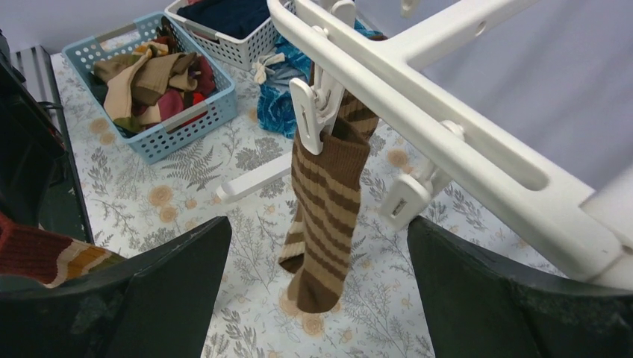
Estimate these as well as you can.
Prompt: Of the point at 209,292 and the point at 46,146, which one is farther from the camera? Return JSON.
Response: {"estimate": "point at 46,146"}

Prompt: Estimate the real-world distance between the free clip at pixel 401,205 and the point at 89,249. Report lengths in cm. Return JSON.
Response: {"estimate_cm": 20.8}

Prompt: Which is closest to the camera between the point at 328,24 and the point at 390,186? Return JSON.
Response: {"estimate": "point at 328,24"}

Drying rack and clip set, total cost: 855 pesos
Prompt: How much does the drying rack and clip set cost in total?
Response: It costs 855 pesos in total.

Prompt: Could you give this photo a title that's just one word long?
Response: Laundry

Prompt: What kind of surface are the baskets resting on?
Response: A pale, flower-patterned surface

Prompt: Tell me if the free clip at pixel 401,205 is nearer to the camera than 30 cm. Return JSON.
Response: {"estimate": true}

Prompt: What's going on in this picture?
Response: A brown striped piece of fabric hangs from a clip on a white rack, with baskets of cloth items in the background and two dark gripper jaws in the foreground.

